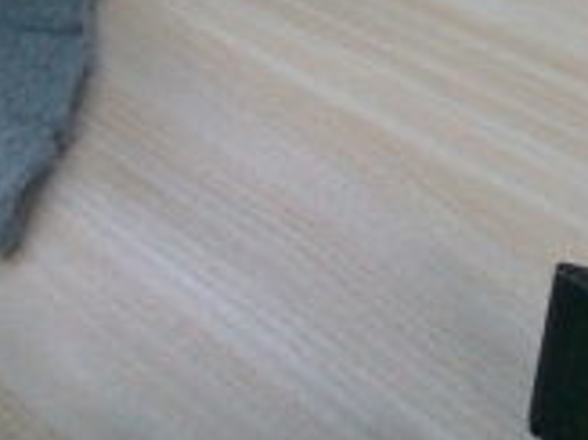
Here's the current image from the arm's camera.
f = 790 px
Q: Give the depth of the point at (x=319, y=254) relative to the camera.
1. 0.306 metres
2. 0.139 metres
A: 2.
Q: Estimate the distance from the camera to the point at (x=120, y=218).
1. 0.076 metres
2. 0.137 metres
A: 2.
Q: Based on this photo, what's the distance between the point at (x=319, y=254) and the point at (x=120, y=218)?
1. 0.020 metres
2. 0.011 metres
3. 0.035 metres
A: 3.
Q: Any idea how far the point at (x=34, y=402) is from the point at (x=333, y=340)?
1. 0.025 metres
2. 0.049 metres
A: 2.
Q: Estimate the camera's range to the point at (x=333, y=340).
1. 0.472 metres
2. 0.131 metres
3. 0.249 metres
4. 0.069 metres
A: 2.
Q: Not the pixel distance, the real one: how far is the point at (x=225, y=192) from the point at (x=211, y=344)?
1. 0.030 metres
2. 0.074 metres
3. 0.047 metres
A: 1.
